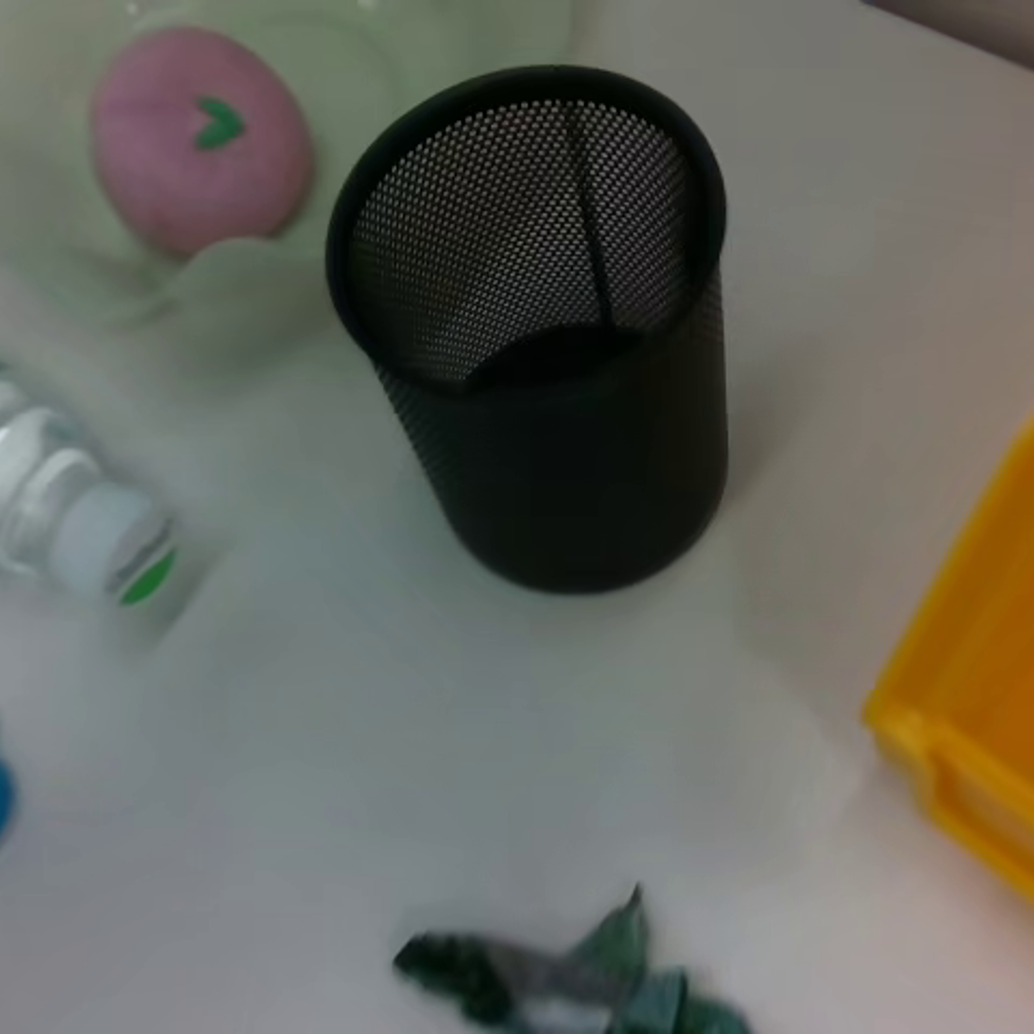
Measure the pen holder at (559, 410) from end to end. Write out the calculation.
Real size: about 12.8 cm
Opposite edges: (524, 68), (529, 587)
Size in the image = sqrt((529 - 524)^2 + (587 - 68)^2) = 519 px
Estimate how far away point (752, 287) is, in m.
0.374
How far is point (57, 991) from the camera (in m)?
0.324
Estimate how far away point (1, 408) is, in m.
0.348
